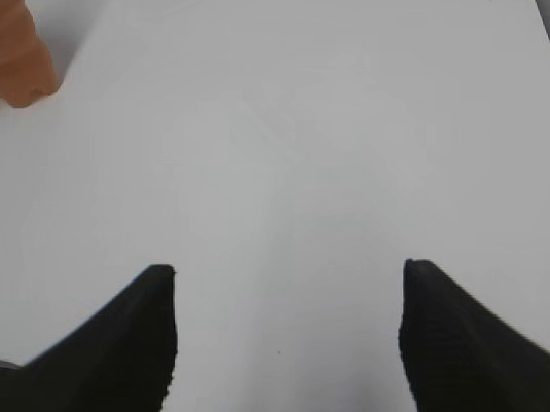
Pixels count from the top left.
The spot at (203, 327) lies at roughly 339 millimeters from the camera.
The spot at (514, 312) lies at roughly 353 millimeters from the camera.
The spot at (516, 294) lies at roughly 361 millimeters from the camera.
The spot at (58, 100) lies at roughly 459 millimeters from the camera.
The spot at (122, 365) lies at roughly 87 millimeters from the camera.
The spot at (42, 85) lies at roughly 451 millimeters from the camera.
